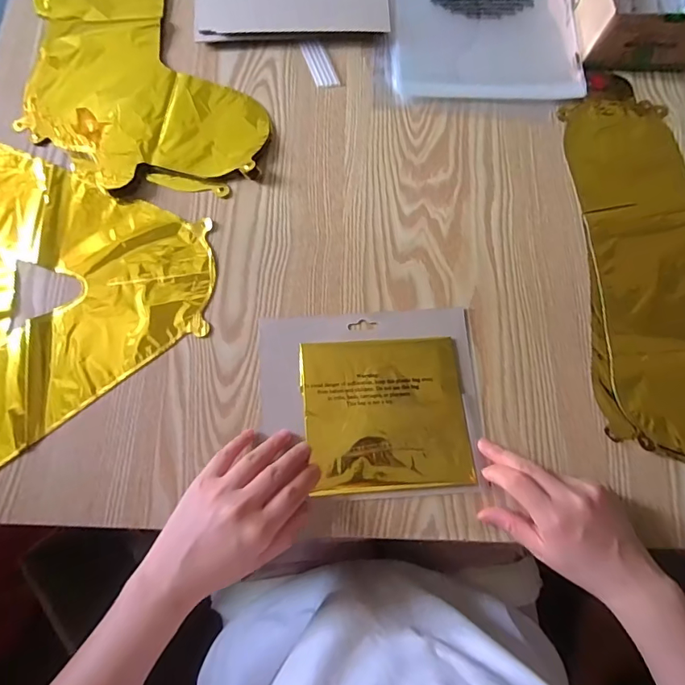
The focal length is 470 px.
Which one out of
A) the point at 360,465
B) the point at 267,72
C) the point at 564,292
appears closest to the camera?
the point at 360,465

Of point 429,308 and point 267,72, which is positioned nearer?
point 429,308

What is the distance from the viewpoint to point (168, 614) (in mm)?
333

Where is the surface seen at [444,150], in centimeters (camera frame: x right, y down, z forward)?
(10.9, -20.7, 49.0)

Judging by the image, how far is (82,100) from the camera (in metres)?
0.490

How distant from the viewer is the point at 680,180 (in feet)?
1.609

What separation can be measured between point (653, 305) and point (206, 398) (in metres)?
0.435

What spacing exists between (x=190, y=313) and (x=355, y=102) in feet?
0.957

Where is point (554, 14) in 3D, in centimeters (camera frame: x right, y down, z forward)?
(25.7, -39.8, 54.5)

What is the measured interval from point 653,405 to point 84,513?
1.679 ft

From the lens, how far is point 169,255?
458 millimetres

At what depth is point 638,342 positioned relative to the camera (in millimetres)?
443

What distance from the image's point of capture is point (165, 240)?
0.462m

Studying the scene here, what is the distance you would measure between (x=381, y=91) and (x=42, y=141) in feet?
1.225

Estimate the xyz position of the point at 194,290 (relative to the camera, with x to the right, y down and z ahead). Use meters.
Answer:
(-0.144, -0.051, 0.448)

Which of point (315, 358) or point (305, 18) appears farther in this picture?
point (305, 18)

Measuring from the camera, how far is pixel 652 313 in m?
0.453

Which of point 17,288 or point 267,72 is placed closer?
point 17,288

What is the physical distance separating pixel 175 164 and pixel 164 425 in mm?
267

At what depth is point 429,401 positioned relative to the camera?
0.422 metres

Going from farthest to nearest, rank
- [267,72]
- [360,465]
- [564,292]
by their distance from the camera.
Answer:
[267,72] > [564,292] > [360,465]

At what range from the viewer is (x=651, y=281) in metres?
0.457

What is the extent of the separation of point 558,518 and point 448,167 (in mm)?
345
